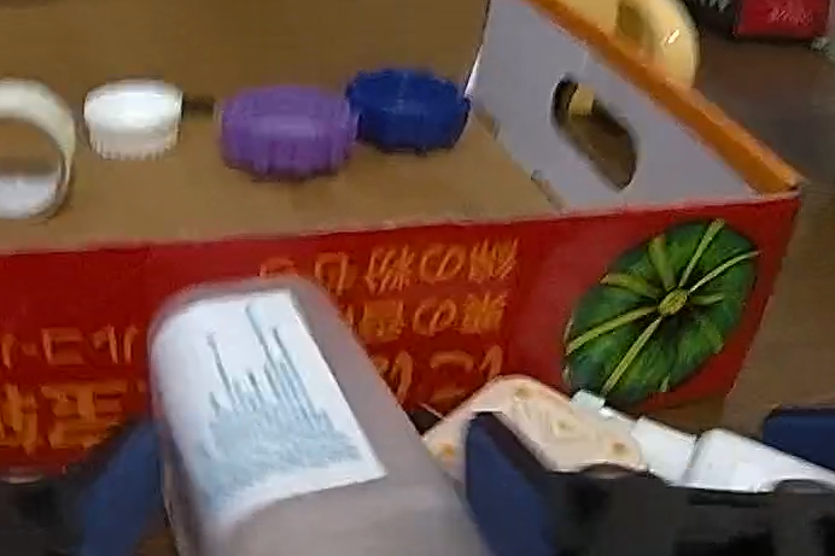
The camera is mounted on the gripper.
Is the purple lid @ (288, 134) over 0.1 meters across? Return JSON.
=> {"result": false}
Against the translucent plastic container @ (321, 450), is the purple lid @ (288, 134) down or up in the picture? Return JSON.
=> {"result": "up"}
With respect to the camera, is the translucent plastic container @ (321, 450) moved farther or closer when it's brought to the purple lid @ (288, 134)? Return JSON.
=> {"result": "farther"}
